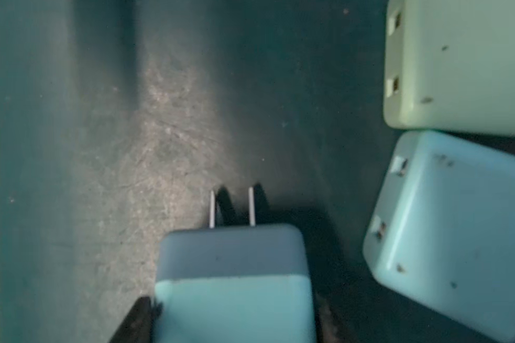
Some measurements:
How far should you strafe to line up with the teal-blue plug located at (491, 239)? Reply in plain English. To line the gripper up with the teal-blue plug located at (491, 239), it needs to move 6.0 cm right.
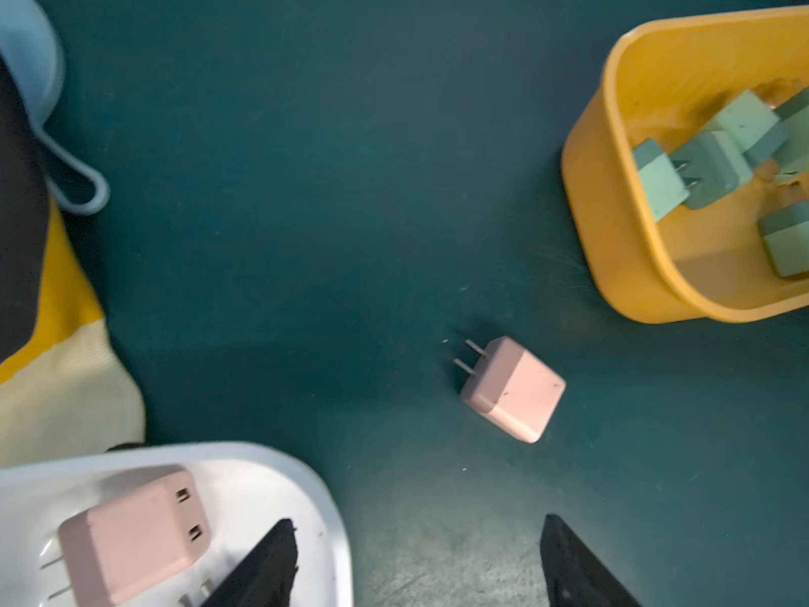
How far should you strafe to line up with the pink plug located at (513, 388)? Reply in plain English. To line the gripper up with the pink plug located at (513, 388), it needs to move 5.1 cm right.
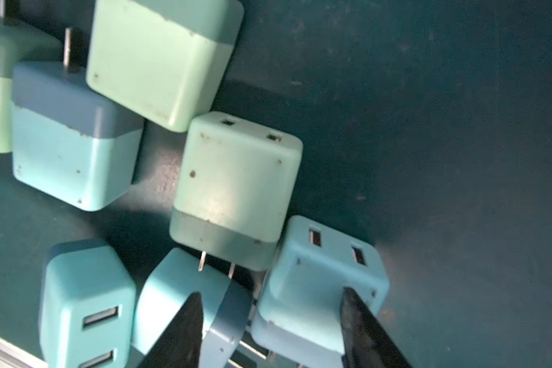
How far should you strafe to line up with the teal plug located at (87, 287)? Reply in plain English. To line the gripper up with the teal plug located at (87, 287), it needs to move 7.1 cm left.
